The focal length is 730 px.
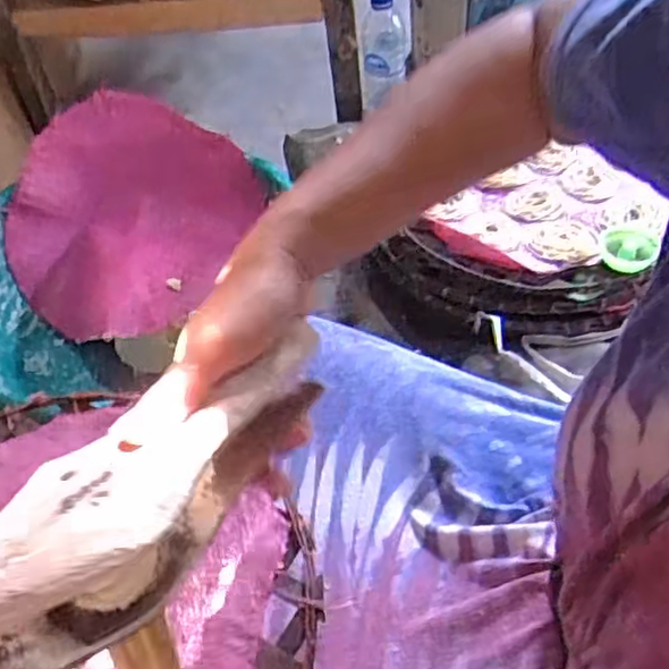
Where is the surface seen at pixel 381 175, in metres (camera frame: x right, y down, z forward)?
(0.026, -0.087, 0.406)

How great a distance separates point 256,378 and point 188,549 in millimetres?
90

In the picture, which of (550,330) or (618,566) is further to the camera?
(550,330)

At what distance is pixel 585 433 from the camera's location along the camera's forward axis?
36.1 cm

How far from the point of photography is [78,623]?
315 mm

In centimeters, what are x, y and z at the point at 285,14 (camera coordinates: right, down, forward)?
(-6.9, -44.8, 104.1)

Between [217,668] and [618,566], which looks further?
[217,668]

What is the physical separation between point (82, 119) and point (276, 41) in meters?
0.553

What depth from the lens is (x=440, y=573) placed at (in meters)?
0.549

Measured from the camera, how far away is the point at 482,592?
52.1 centimetres

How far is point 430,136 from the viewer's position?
415mm

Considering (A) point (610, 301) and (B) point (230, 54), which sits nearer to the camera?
(A) point (610, 301)

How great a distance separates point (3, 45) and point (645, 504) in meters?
1.099

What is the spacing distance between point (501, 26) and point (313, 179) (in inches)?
6.10

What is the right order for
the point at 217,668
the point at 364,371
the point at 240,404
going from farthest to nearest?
the point at 364,371, the point at 217,668, the point at 240,404

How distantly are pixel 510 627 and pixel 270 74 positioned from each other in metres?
1.157

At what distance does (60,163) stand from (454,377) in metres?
0.624

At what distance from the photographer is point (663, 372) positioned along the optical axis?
12.26 inches

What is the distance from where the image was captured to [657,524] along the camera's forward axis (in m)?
0.297

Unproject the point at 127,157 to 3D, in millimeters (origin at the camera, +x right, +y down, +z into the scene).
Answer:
(-276, -236, 981)

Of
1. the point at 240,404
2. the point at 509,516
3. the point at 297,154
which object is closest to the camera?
the point at 240,404

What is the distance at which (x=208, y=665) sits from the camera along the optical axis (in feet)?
1.531

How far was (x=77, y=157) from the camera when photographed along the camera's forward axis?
3.186 ft
